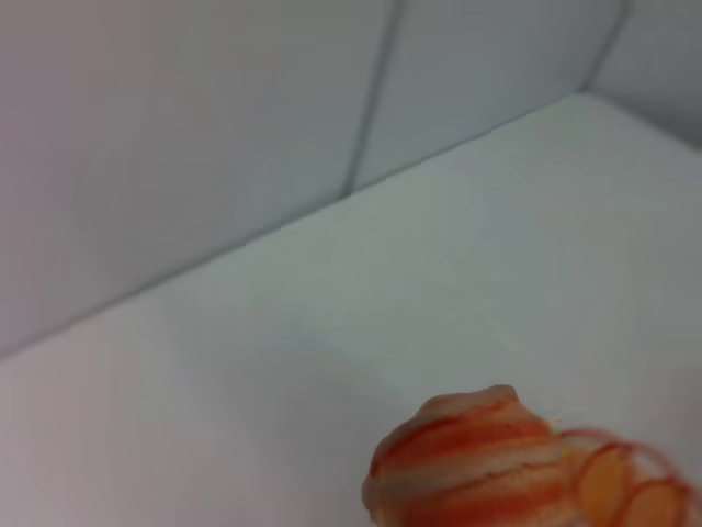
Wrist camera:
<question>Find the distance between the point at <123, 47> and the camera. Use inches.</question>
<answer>11.6 in.</answer>
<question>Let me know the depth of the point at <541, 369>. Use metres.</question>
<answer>0.435 m.</answer>
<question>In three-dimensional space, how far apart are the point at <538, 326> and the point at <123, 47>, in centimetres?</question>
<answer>31.7 cm.</answer>
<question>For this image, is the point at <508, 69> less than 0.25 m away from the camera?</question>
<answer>No.</answer>
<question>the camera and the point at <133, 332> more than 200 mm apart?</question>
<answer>Yes.</answer>
